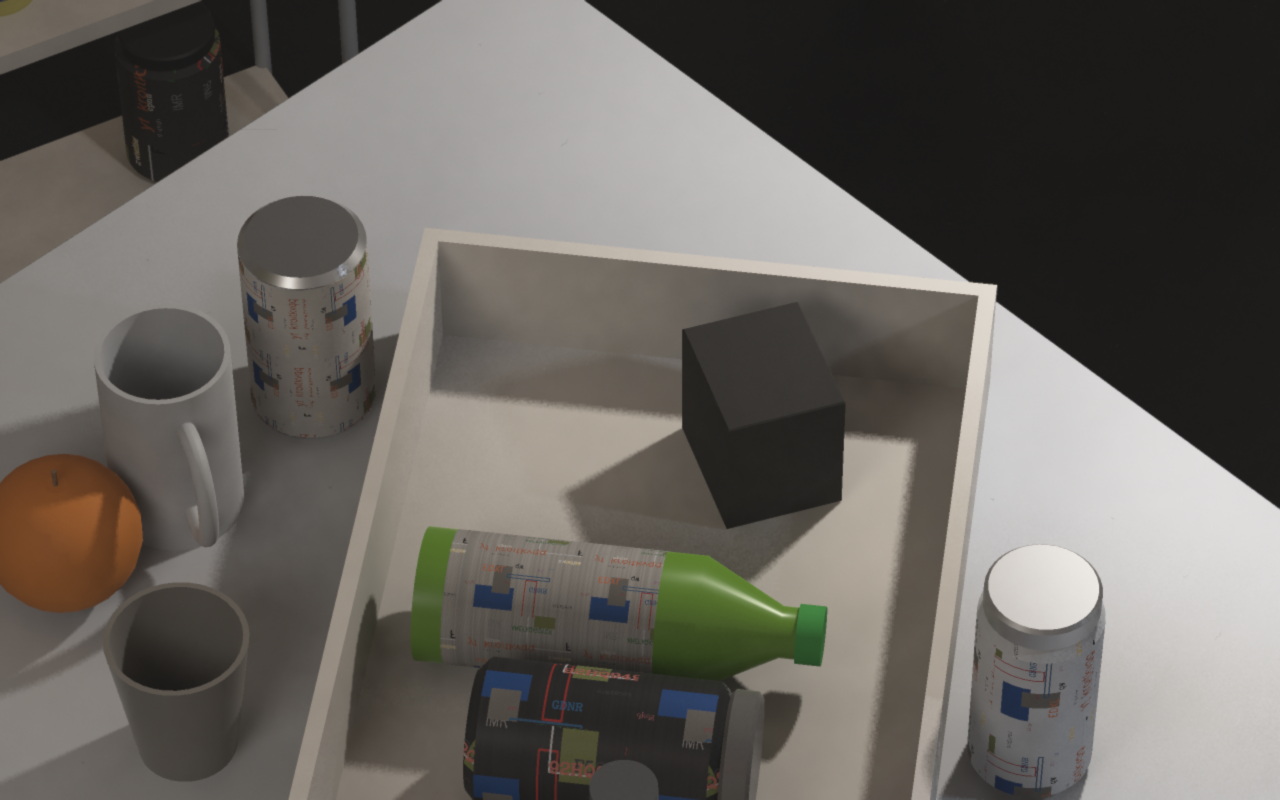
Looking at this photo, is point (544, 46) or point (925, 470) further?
point (544, 46)

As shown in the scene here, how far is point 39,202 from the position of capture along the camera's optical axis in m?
3.990

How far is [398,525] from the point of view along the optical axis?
2568 millimetres

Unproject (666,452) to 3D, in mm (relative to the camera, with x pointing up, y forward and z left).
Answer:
(-27, 2602, -14)

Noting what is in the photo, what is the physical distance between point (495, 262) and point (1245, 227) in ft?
4.888

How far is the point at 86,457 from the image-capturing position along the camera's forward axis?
252.4cm

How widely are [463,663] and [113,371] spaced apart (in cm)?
23.6

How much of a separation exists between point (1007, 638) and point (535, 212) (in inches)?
18.68

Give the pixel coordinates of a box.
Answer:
(762,415)

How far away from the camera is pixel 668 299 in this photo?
2.613 meters

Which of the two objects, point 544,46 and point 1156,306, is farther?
point 1156,306

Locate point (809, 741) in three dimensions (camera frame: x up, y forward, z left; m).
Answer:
(-0.169, 2.474, -0.084)

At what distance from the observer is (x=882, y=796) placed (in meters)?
2.451

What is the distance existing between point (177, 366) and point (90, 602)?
13.4 cm

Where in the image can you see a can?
(307, 316)

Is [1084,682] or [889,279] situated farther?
[889,279]

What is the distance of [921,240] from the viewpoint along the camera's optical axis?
13.065 feet

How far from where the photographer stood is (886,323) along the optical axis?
260.3 cm

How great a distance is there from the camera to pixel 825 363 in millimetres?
2540
